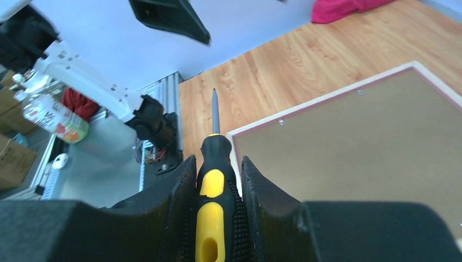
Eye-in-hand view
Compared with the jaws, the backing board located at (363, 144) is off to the right.
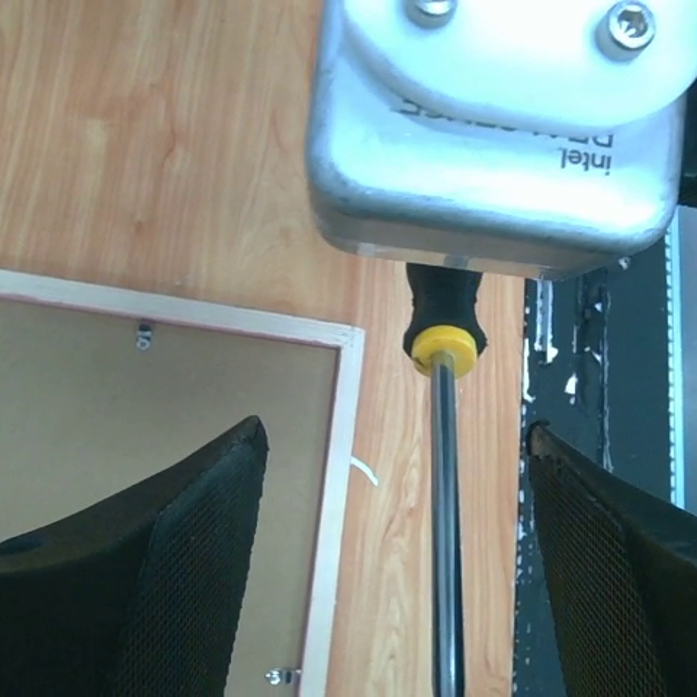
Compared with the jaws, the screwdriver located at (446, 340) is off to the right.
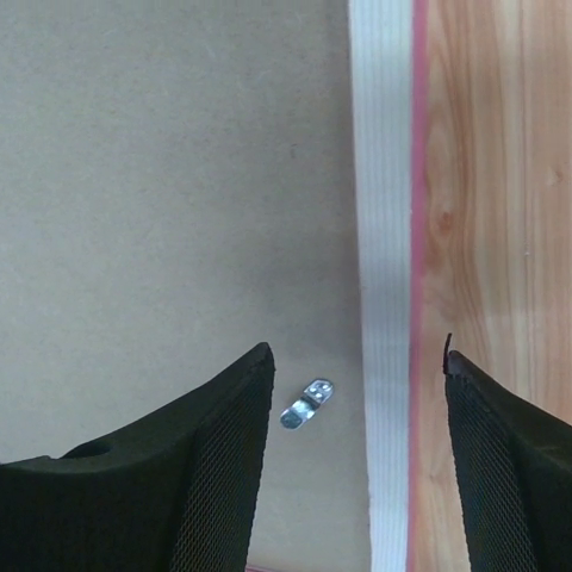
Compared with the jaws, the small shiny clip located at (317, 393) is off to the left.
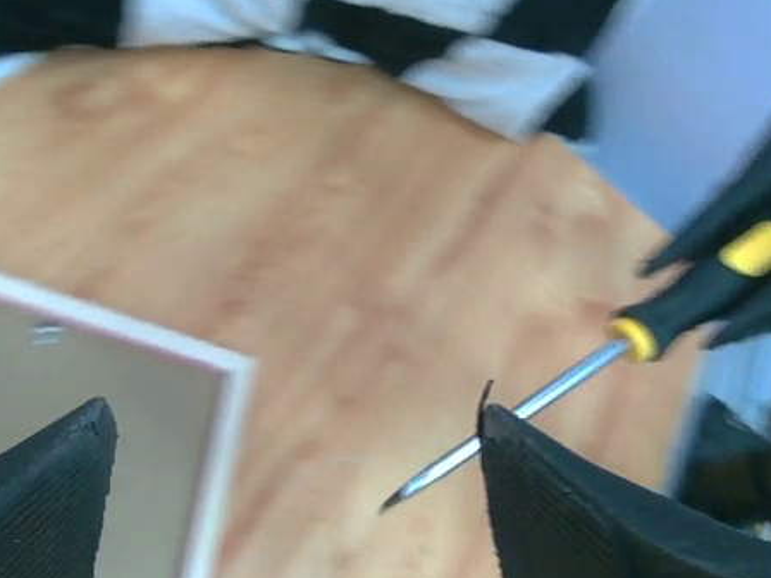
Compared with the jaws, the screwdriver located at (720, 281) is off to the right.
